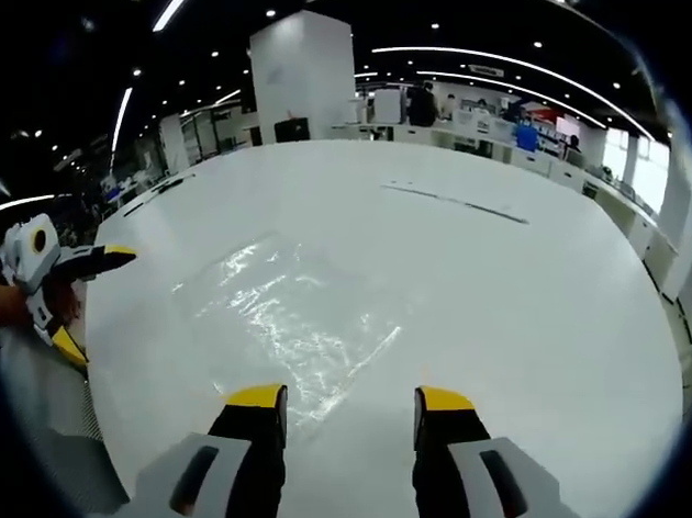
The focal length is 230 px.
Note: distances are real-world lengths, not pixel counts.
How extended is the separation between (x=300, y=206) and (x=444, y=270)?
0.853ft

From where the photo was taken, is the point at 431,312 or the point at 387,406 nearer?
the point at 387,406

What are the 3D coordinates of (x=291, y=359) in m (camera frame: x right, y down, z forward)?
(-0.041, 0.075, 0.159)

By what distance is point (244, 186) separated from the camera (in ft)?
1.815

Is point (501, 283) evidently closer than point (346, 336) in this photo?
No

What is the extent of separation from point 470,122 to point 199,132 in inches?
204.79

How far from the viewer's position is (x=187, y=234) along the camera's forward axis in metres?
0.360

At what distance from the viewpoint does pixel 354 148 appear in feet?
2.749

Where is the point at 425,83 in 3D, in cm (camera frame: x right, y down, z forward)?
(153.8, -350.3, 342.6)

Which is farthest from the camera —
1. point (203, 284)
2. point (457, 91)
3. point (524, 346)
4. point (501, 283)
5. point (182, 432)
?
point (457, 91)

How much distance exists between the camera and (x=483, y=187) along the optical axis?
1.470ft

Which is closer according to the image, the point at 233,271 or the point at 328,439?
the point at 328,439

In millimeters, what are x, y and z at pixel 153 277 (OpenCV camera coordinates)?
(-291, 21, 261)

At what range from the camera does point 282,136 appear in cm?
204.6

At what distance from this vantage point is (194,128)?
3.771m

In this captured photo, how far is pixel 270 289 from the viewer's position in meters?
0.224

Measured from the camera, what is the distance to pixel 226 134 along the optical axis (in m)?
4.213

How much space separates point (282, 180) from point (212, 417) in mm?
528

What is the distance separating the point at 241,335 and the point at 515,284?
10.97 inches

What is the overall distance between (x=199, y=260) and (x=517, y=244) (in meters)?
0.450

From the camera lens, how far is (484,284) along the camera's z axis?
8.15 inches

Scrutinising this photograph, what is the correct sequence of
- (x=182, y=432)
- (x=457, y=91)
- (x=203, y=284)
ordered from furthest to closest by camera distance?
1. (x=457, y=91)
2. (x=203, y=284)
3. (x=182, y=432)

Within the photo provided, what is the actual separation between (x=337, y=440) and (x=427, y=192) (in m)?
0.416
